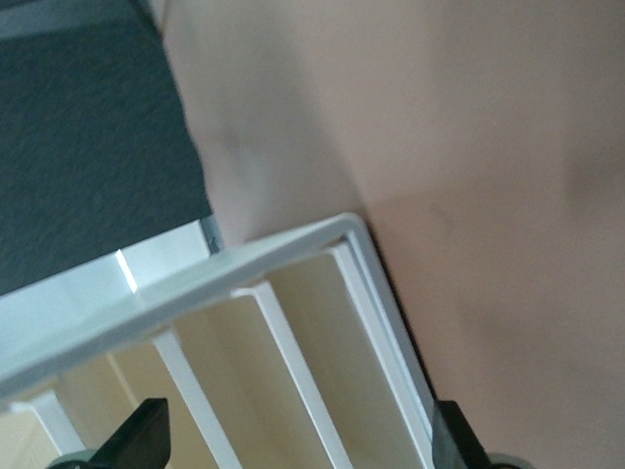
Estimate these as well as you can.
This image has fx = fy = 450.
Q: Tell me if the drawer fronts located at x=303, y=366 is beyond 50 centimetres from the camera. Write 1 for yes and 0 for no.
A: 0
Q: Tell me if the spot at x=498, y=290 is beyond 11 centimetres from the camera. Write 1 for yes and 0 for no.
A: 1
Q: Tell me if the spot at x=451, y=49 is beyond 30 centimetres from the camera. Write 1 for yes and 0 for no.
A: 0
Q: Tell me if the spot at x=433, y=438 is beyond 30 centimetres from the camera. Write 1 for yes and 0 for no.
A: 0
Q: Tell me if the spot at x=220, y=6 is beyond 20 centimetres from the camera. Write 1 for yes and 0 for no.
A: 1
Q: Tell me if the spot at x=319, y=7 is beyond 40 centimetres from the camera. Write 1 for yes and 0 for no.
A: 0
